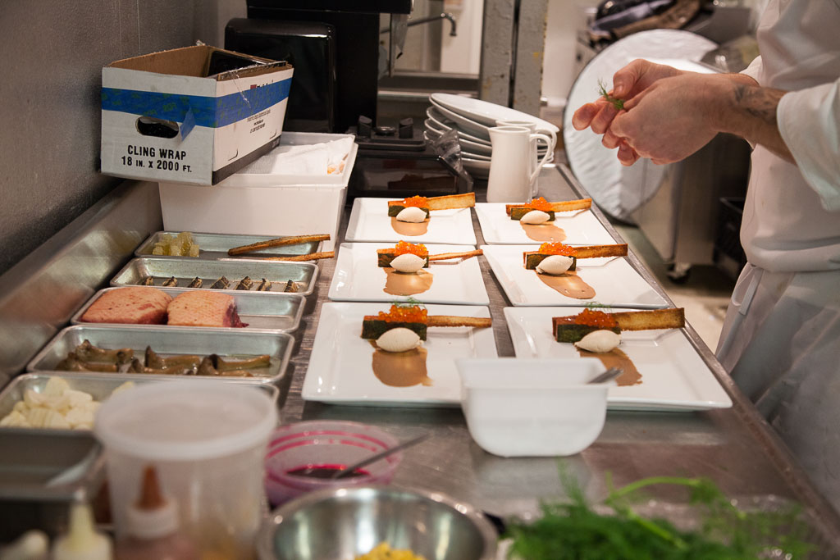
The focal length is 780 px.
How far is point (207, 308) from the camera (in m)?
1.323
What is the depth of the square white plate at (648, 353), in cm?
128.3
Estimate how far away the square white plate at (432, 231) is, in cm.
193.7
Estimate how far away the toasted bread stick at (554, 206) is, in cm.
205.7
